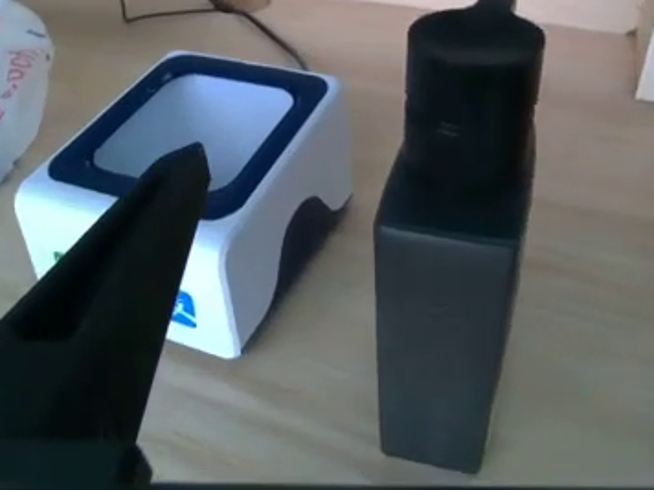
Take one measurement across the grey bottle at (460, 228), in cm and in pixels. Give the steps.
Real size ≈ 3.2 cm
Edge pixels: (378, 216), (521, 238)
Size in the image = sqrt((521 - 378)^2 + (238 - 216)^2) = 145 px
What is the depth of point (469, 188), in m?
0.136
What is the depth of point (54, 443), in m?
0.061
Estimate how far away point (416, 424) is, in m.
0.178
